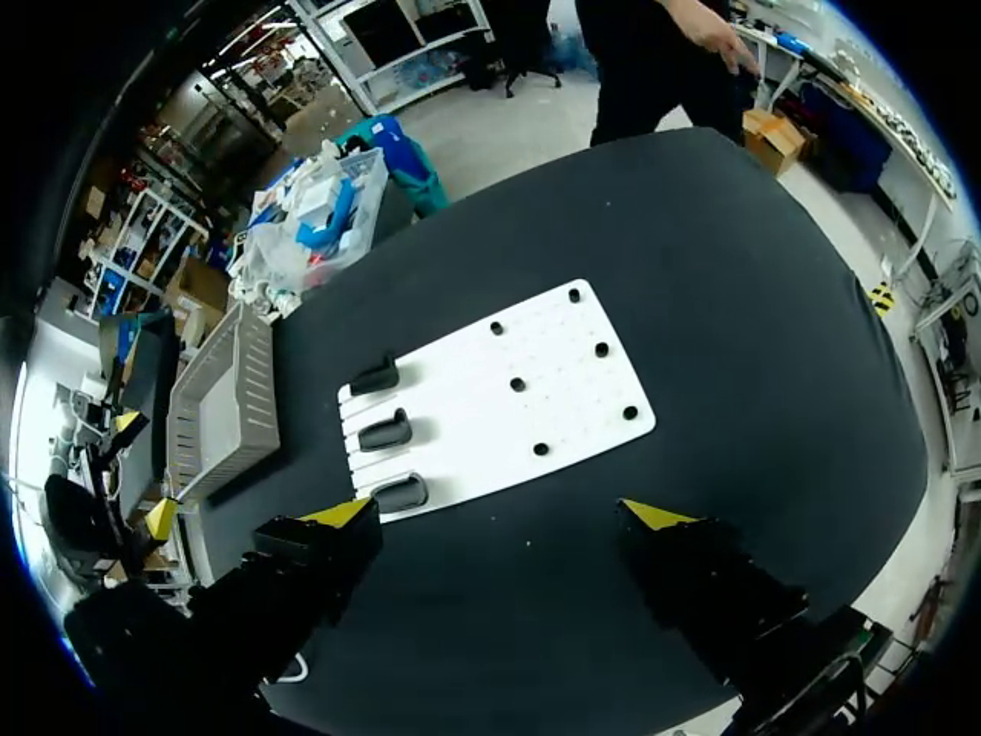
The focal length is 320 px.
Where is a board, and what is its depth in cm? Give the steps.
Location: (506, 391)
Endpoints: (454, 333), (518, 483)
Size in the image = sqrt((518 - 454)**2 + (483 - 333)**2) = 163 px
Physical size ~ 15.8 cm
Distance = focal length * physical size / size in the image = 320 * 15.8 / 163 = 31.0 cm
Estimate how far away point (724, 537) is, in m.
0.068
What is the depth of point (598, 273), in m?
0.306
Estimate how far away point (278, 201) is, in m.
0.929
